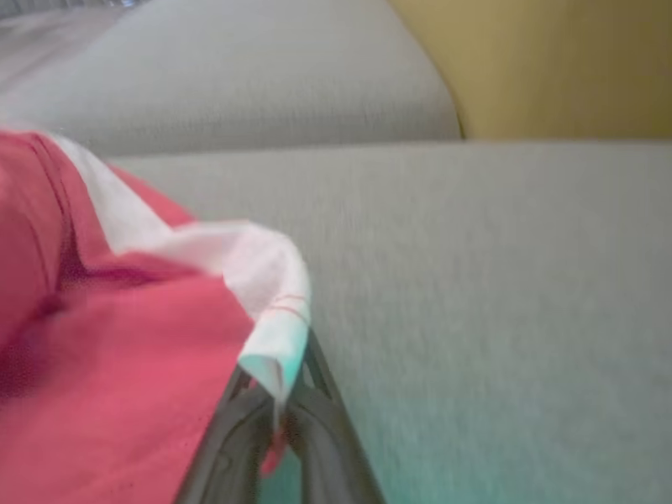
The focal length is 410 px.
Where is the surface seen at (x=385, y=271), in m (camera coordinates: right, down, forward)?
(0.020, 0.009, 0.175)

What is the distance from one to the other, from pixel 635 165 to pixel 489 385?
0.20m

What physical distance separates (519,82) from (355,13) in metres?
0.35

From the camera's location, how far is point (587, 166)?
262mm

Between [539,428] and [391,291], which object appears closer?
[539,428]

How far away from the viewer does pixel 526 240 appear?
0.20 metres

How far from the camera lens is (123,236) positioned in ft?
0.52

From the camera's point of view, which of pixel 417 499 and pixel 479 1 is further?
pixel 479 1

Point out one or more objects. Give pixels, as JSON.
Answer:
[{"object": "white hem", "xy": [275, 304]}]

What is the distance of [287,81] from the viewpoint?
1.553ft

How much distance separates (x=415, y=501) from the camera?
0.10 meters

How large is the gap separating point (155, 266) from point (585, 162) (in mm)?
248

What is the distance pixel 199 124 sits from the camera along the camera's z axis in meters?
0.44

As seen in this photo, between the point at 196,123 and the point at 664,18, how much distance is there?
0.41 metres

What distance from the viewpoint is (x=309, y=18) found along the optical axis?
635 mm

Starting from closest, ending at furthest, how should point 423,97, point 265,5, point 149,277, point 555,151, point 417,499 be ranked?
point 417,499 < point 149,277 < point 555,151 < point 423,97 < point 265,5

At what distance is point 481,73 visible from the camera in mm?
486

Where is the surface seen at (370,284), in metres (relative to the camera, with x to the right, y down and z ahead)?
(0.013, 0.013, 0.169)
